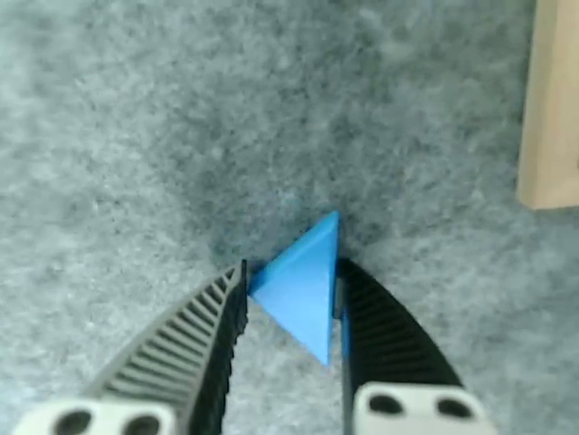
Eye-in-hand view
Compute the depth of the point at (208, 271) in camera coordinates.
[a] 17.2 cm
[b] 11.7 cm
b
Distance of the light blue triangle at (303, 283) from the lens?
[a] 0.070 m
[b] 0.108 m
b
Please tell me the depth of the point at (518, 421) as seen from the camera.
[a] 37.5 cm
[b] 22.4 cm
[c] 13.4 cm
c
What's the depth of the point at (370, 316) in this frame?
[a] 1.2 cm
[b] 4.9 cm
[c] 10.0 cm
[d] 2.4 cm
c
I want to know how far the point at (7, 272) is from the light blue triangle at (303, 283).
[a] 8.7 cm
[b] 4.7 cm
a
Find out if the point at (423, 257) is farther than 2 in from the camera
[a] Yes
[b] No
a
